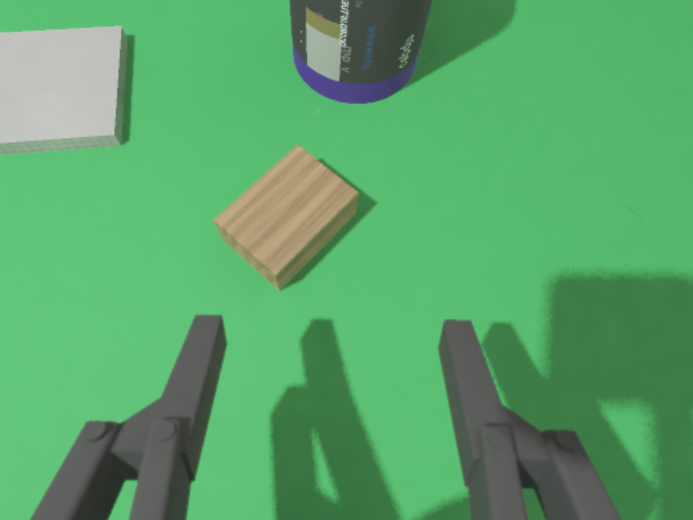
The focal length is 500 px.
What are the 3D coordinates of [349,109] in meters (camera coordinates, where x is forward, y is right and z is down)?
(0.249, 0.001, -0.076)

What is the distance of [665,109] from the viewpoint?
25.9 centimetres

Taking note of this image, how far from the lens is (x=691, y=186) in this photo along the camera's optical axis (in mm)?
243

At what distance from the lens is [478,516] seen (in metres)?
0.107

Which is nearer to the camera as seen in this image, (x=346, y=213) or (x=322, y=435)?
(x=322, y=435)

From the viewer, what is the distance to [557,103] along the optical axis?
0.843 ft

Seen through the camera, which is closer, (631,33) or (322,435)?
(322,435)

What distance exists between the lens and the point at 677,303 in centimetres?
22.1

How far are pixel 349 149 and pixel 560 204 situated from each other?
103 mm

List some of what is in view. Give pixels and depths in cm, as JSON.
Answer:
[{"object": "block", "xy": [287, 216], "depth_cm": 20.1}, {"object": "tile", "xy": [48, 92], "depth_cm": 23.2}]

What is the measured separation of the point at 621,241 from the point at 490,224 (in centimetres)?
6.0

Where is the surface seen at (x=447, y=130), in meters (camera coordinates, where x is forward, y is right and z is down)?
(0.247, 0.050, -0.064)

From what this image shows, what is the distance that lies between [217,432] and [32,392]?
0.244ft

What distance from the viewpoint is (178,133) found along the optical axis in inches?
9.38

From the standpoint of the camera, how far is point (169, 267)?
0.214m

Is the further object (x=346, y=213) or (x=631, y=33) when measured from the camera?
(x=631, y=33)

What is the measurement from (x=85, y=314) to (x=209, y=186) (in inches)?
2.99

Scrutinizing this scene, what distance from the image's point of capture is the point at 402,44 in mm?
221
